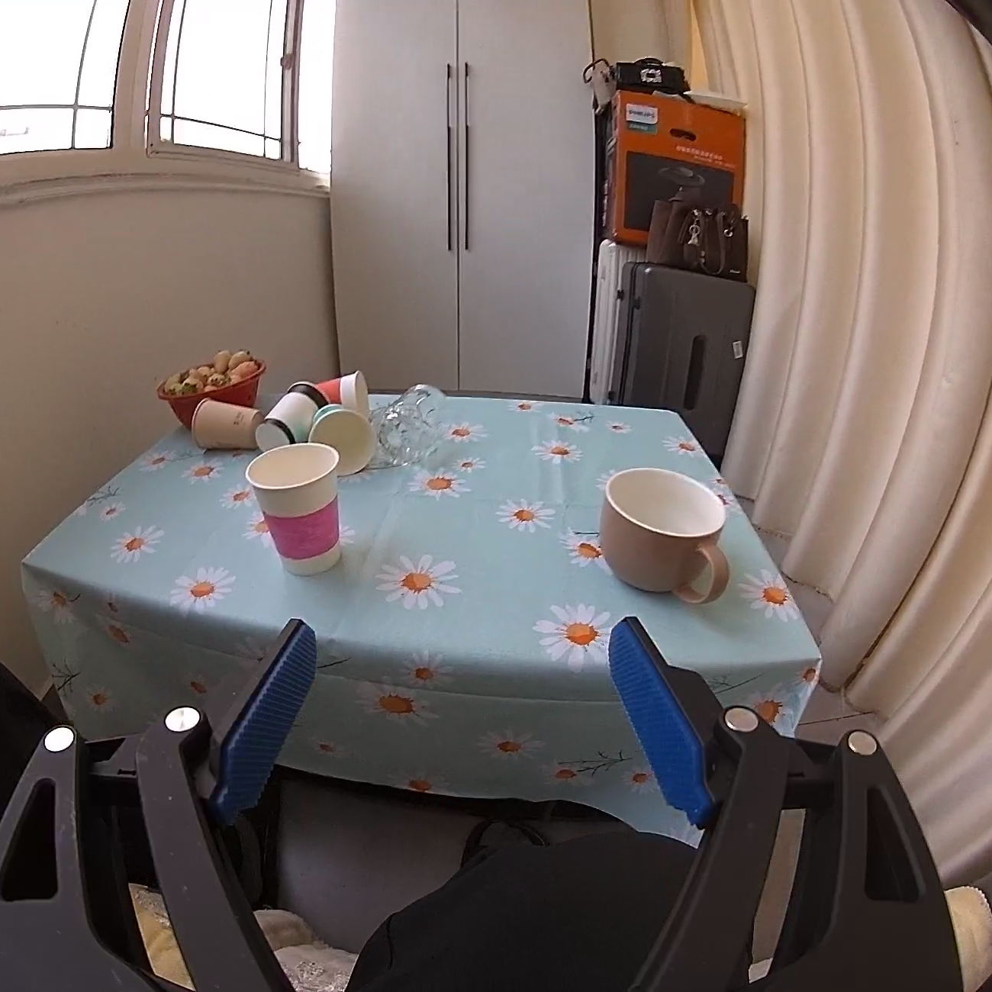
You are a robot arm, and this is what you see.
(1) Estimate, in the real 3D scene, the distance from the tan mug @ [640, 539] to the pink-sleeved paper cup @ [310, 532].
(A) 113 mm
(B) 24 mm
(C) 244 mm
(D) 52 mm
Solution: C
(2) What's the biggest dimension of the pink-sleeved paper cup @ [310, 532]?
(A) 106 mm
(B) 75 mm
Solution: A
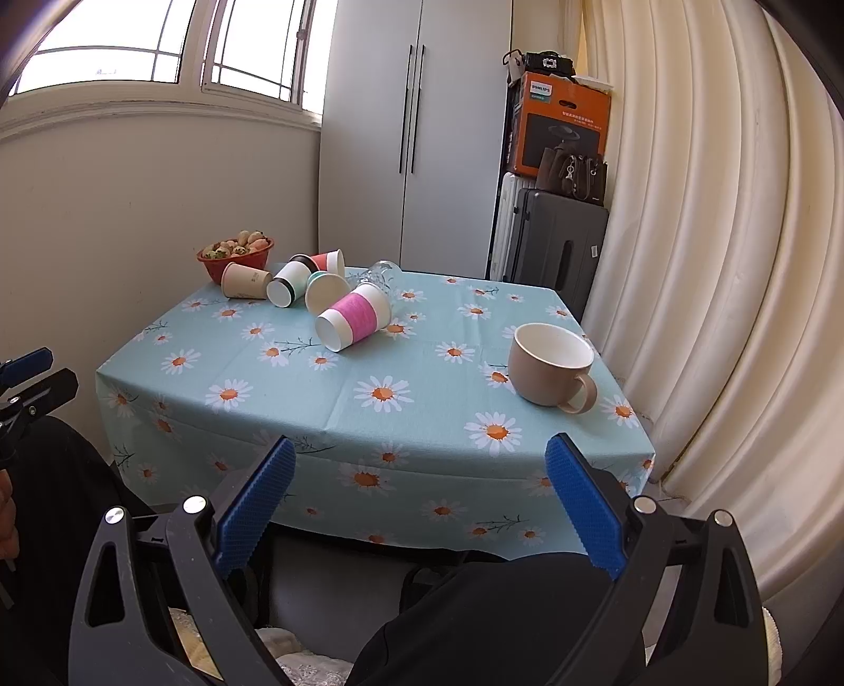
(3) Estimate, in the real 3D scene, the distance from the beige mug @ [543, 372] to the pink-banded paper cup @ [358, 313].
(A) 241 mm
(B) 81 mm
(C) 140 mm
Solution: A
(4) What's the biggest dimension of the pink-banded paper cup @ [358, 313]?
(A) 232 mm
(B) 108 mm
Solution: B
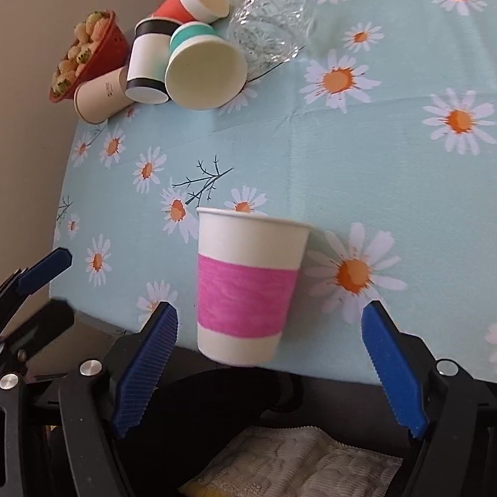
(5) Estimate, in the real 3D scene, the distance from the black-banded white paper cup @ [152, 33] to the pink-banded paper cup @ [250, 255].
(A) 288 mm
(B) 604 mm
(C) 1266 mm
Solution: A
